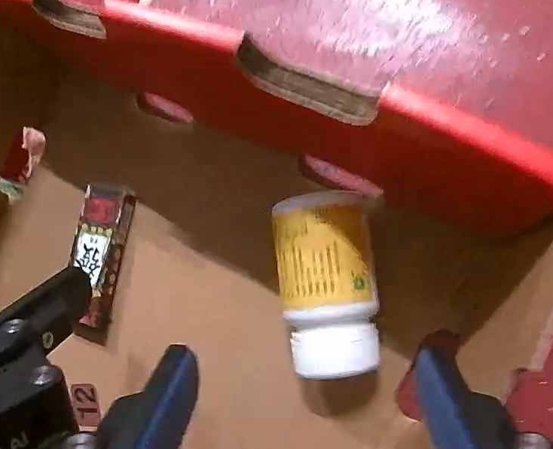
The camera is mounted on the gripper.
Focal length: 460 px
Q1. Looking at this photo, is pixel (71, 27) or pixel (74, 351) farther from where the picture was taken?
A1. pixel (74, 351)

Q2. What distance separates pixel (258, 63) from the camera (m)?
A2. 0.125 m

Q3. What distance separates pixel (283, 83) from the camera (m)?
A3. 0.127 m

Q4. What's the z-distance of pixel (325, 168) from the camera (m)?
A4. 0.196 m

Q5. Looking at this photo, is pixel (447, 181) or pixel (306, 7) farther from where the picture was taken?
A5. pixel (306, 7)

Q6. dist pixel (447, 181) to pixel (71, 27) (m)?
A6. 0.143 m

